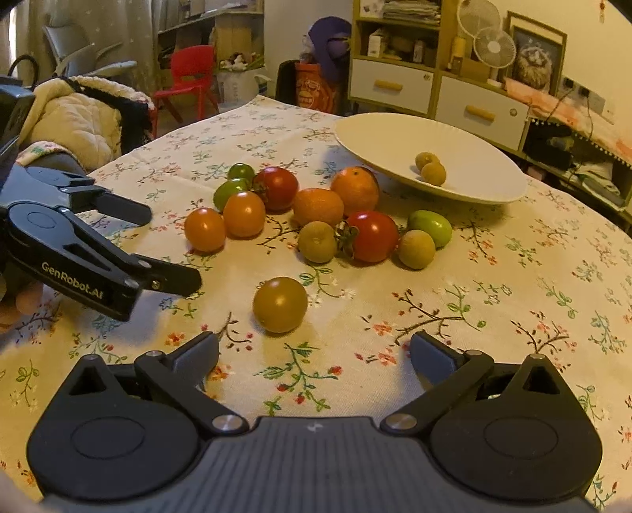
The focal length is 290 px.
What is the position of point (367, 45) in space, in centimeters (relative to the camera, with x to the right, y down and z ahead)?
(23.2, -97.3, 99.9)

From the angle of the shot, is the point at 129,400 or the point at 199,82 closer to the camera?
the point at 129,400

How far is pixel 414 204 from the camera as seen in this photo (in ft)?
0.829

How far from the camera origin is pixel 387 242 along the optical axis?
18.4cm

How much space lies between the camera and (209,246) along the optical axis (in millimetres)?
196

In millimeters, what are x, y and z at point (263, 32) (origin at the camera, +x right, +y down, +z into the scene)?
(-326, -1523, 1418)

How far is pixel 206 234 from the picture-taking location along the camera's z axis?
19.2cm

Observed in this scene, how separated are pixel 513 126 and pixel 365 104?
0.672 metres

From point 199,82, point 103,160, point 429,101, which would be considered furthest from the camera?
point 199,82

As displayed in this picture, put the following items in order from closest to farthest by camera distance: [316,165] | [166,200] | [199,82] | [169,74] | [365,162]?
[365,162], [166,200], [316,165], [199,82], [169,74]

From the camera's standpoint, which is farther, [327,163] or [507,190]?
[327,163]

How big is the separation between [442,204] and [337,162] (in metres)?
0.122

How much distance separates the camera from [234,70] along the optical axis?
1.317 meters

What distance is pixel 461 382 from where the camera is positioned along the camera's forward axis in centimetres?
6.9

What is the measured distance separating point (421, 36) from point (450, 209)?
1.211 m

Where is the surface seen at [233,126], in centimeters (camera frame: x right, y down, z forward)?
(-12.6, -22.3, 41.3)

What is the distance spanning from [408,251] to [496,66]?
3.989 ft

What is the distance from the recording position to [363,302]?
0.174 m

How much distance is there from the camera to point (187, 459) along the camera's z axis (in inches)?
1.65

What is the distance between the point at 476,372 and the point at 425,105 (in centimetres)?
121.7

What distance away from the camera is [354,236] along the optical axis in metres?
0.183

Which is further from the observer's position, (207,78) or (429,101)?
(207,78)

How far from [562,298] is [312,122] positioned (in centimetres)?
41.3
